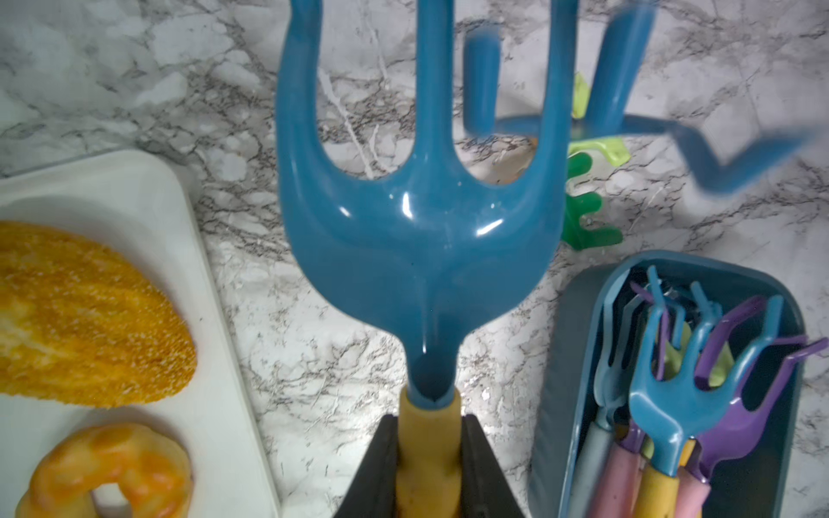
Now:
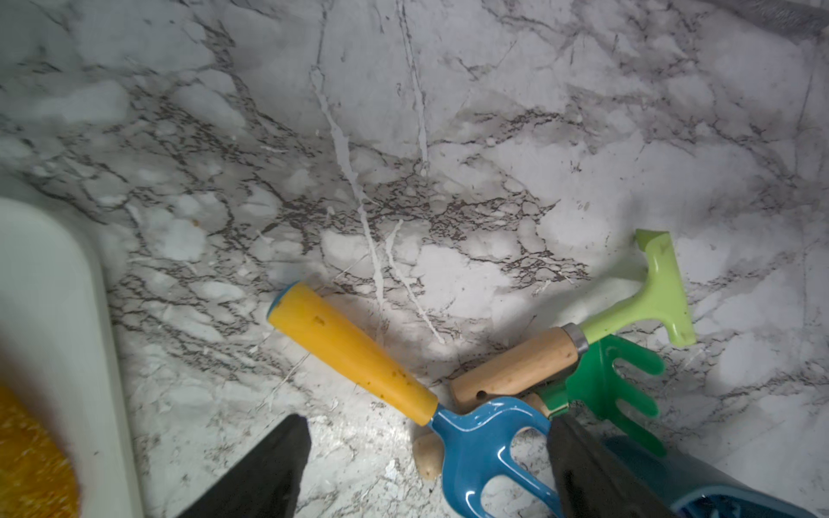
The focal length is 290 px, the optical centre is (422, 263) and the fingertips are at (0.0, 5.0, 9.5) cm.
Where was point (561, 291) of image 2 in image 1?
[516, 157]
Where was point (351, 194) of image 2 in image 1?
[337, 113]
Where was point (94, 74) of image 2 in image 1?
[165, 71]
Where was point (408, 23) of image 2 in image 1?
out of view
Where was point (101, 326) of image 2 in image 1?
[192, 225]
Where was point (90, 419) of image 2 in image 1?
[194, 291]
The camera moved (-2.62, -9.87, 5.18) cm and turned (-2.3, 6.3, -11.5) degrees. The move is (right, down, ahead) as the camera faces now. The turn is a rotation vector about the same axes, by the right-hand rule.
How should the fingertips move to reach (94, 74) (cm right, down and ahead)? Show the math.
Same point in image 1: (165, 71)
Lens distortion: small
Corrected for the turn = (165, 71) rotated by (2.3, -6.3, 11.5) degrees = (145, -27)
Disparity in y = -27 - 74 = -101 px
Pixels from centre = -27 - 263 = -290 px
Depth = (focal length * move down - pixels from centre * move ahead) / disparity = (290 * (-9.87) - (-290) * 5.18) / (-101) = (-2862.3 - (-1502.2)) / (-101) = -1360.1 / (-101) = 13.5 cm
Right of the camera: about -15.3 cm
Down from the camera: about -8.3 cm
From the fingertips = (right, down, depth) - fingertips = (-15.3, -8.3, 13.5) - (0.0, 5.0, 9.5) = (-15.3, -13.3, 4.0) cm
Between the fingers? no
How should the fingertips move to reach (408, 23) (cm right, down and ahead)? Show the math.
Same point in image 1: out of view, so can't triangulate
Estimated depth: about 16.7 cm
Right of the camera: about -0.8 cm
Down from the camera: about -13.0 cm
From the fingertips = (right, down, depth) - fingertips = (-0.8, -13.0, 16.7) - (0.0, 5.0, 9.5) = (-0.8, -18.0, 7.2) cm
Between the fingers? no
